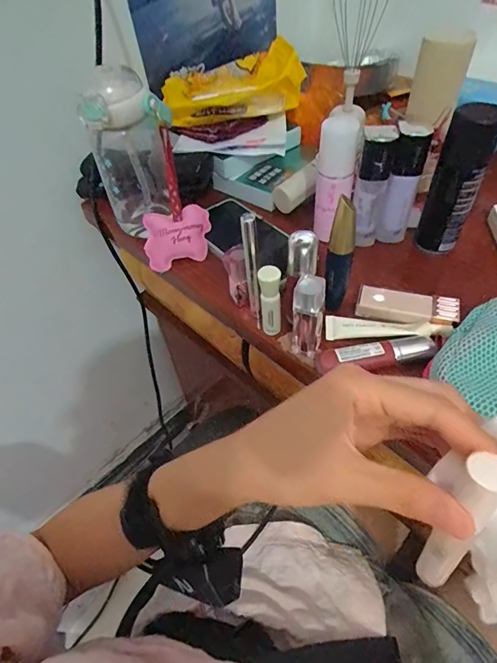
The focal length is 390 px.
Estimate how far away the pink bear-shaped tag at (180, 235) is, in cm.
45.0
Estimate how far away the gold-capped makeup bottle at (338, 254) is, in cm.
34.1
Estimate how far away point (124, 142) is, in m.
0.40
